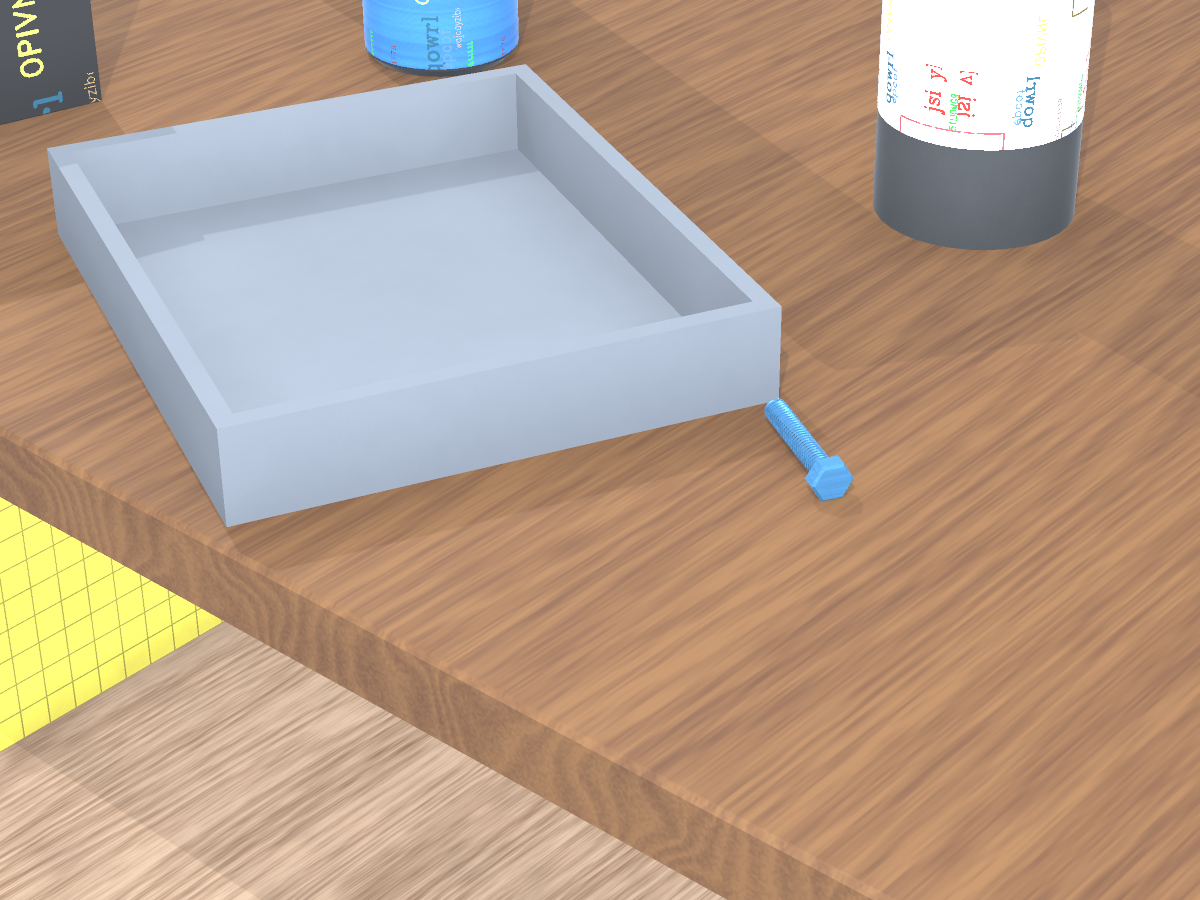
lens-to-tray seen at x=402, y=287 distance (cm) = 92.6
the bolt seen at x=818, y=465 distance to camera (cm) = 80.3
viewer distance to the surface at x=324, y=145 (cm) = 99.1
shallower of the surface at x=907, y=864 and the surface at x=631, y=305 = surface at x=907, y=864
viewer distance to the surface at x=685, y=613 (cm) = 75.6
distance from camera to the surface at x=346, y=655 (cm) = 76.6
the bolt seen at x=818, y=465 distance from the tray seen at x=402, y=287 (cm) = 19.5
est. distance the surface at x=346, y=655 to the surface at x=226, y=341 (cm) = 16.9
